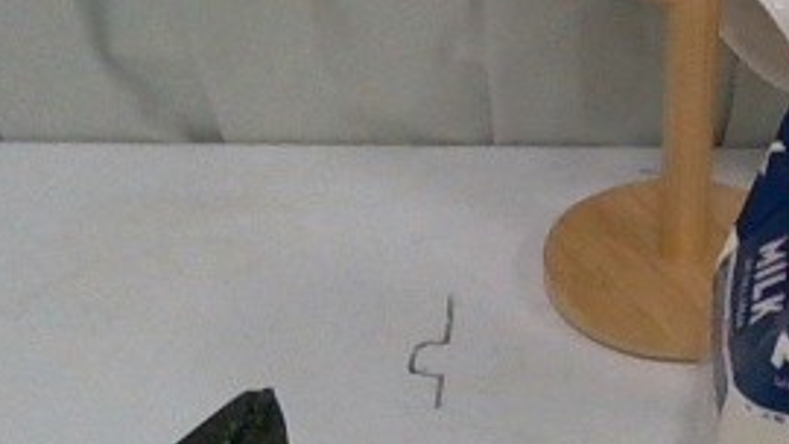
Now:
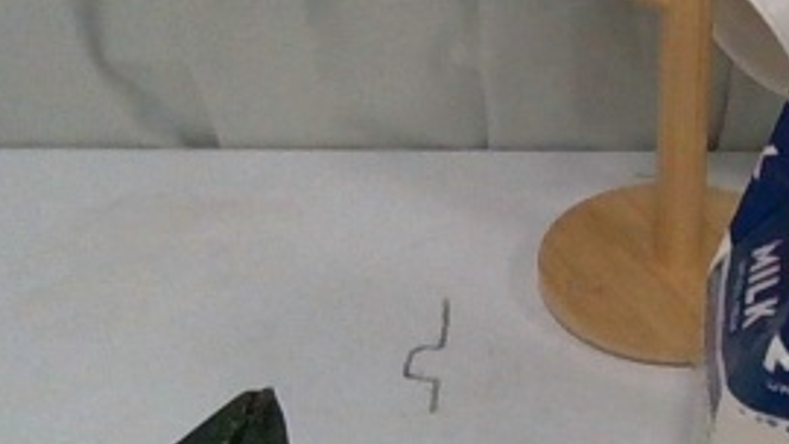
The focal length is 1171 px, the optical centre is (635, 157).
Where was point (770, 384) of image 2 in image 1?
[777, 380]
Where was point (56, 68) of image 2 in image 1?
[61, 63]
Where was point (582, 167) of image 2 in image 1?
[588, 163]
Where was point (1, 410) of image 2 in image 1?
[5, 404]
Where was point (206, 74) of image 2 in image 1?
[210, 69]
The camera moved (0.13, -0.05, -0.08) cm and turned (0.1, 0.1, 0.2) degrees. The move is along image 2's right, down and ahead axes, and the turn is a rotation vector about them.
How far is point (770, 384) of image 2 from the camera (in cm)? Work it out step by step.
Same point in image 1: (777, 380)
Lens distortion: small
Without the rotation = (777, 380) rotated by (-0.1, -0.1, -0.2) degrees = (776, 382)
Shift in x = 776 − 770 = 6 px, too small to triangulate
Estimated depth ≈ 31.8 cm
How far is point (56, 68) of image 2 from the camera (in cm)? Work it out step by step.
Same point in image 1: (61, 63)
Lens distortion: small
Without the rotation = (61, 63) rotated by (-0.1, -0.1, -0.2) degrees = (58, 67)
Shift in x = 58 − 56 = 2 px, too small to triangulate
Estimated depth ≈ 59.5 cm
